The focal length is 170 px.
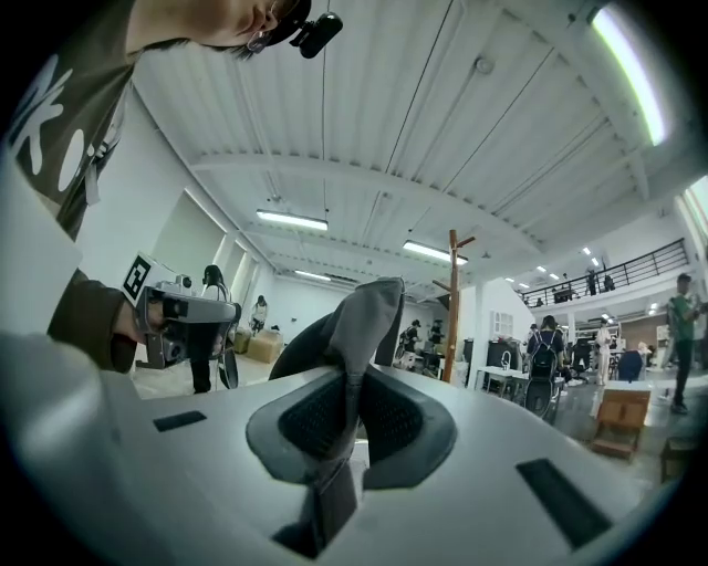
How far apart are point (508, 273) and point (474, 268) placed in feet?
2.81

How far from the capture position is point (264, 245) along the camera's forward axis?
14.607 feet

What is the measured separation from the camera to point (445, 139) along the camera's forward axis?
1.18 m

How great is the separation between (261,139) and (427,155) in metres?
1.87

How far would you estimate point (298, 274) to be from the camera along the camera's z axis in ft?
16.95

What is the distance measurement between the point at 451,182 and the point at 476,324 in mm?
3111

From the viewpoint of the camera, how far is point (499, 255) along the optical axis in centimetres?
265.7

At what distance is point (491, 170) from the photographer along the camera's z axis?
4.226 feet

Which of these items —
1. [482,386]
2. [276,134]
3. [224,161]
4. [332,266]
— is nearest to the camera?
[276,134]

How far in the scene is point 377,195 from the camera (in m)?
2.11

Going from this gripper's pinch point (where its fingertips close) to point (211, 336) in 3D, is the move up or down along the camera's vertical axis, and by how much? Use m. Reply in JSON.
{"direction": "down", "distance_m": 0.032}

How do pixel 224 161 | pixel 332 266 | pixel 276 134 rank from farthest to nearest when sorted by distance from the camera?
pixel 332 266 > pixel 224 161 > pixel 276 134

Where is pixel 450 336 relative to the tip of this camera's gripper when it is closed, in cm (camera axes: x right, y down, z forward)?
(40.2, 17.7, 50.7)

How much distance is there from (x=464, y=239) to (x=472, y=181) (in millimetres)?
1252

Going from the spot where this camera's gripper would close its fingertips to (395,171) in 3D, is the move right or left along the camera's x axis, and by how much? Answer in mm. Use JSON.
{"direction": "right", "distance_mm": 474}

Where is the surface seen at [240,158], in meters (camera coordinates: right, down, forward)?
(-1.457, -1.563, 1.595)

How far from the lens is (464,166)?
1.38m

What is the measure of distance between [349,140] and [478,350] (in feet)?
14.02

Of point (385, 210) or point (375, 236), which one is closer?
point (385, 210)

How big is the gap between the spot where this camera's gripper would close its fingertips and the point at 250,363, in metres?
3.99

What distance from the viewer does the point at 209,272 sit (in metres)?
1.52

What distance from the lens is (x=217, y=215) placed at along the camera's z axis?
8.883 ft

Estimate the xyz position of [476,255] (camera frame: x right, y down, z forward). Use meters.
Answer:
(2.454, -0.506, 2.923)

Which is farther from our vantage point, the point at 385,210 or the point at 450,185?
the point at 385,210

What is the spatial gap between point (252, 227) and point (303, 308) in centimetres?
273.3

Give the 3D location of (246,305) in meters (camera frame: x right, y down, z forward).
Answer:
(-3.331, 0.762, 4.564)

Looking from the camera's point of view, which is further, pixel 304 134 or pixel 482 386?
pixel 482 386
